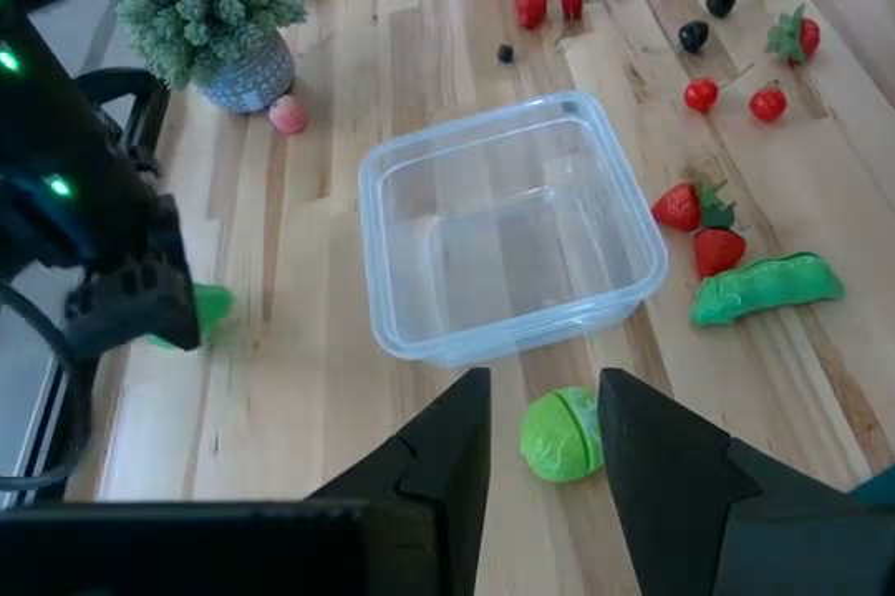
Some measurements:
what's the forward distance to the green cabbage-like ball from the fingertips along the tool axis
[inches] Number only.
6.0
Estimate the sideways and vertical offset of the green cabbage-like ball from the gripper's line of sight. [inches]
0.7 to the right, then 4.4 down
